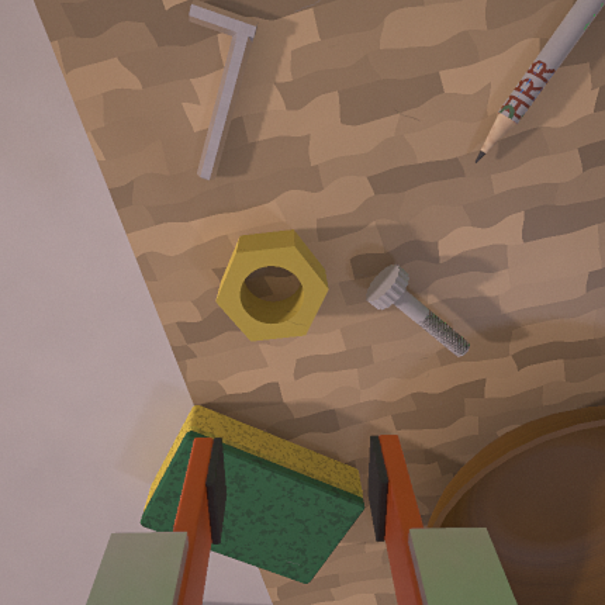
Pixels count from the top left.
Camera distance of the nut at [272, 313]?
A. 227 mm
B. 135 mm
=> A. 227 mm
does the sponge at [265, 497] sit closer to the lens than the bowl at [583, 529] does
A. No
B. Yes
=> B. Yes
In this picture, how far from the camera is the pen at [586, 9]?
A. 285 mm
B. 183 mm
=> B. 183 mm
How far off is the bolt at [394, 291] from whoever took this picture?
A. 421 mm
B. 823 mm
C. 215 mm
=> C. 215 mm
